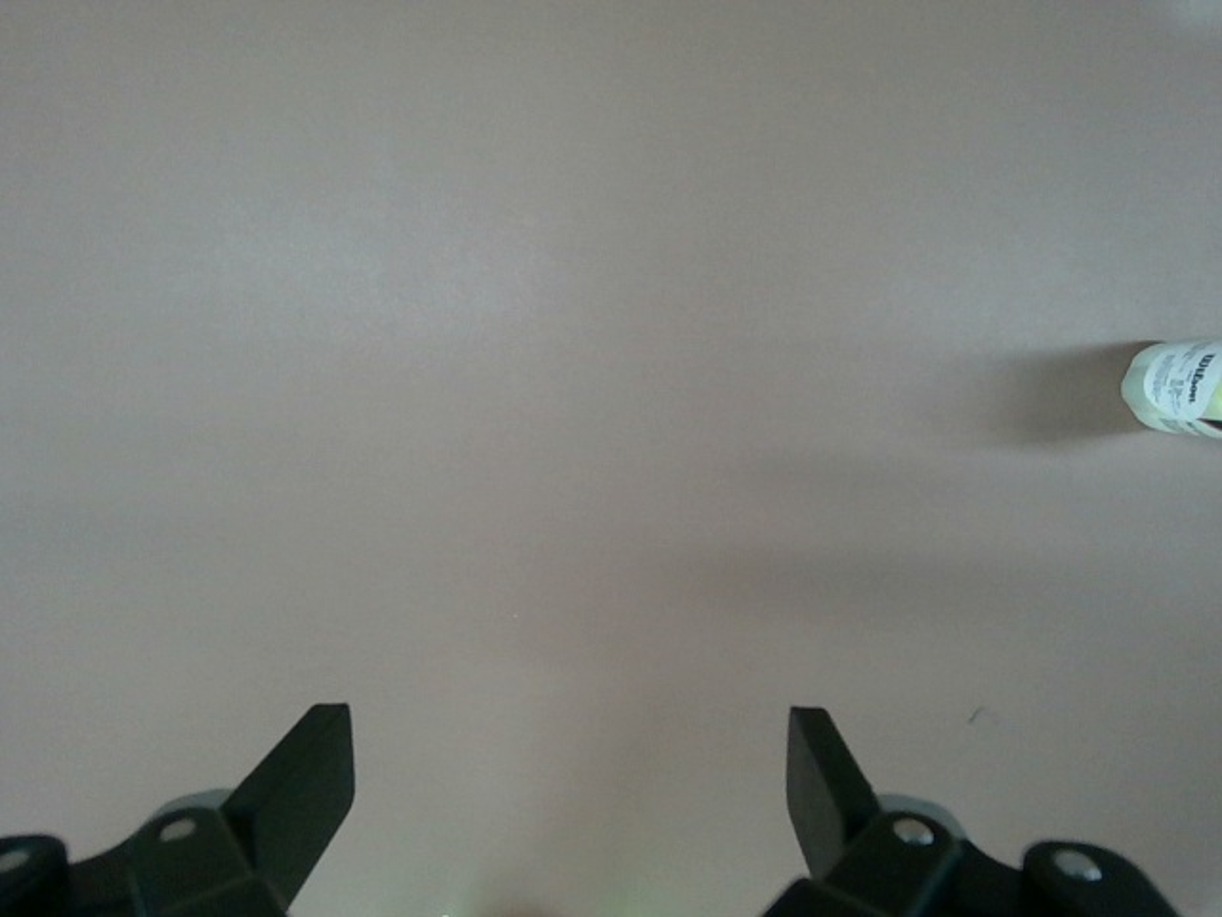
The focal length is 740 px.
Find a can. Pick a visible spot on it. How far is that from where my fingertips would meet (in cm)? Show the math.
Where the fingertips would meet: at (570, 746), depth ≈ 16.4 cm
Can: at (1177, 386), depth ≈ 53.7 cm
Ahead = object depth - fingertip depth = 53.7 - 16.4 = 37.3 cm
Right of the fingertips ≈ 42.1 cm
Down from the fingertips ≈ -12.1 cm
Distance = √(ahead² + right² + down²) = √(37.3² + 42.1² + (-12.1)²) = 57.5 cm
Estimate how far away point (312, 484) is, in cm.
62.8
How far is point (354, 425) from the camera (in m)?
0.62
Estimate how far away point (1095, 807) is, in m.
0.66
